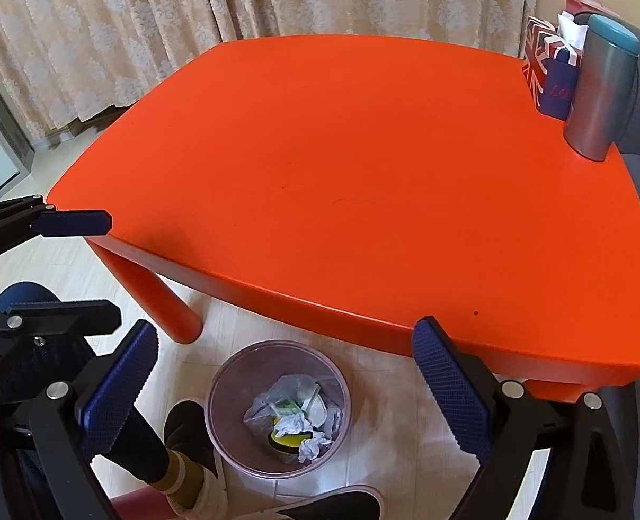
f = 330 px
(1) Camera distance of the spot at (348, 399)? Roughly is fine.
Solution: 420 mm
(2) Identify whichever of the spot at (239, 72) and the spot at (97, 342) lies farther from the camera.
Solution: The spot at (97, 342)
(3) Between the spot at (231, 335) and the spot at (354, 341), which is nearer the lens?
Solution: The spot at (354, 341)
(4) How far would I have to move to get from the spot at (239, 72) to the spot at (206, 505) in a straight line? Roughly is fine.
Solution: 739 mm
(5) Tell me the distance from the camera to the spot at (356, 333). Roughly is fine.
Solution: 221 mm
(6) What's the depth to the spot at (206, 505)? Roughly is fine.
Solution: 421 mm
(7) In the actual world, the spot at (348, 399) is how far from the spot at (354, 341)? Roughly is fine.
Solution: 230 mm
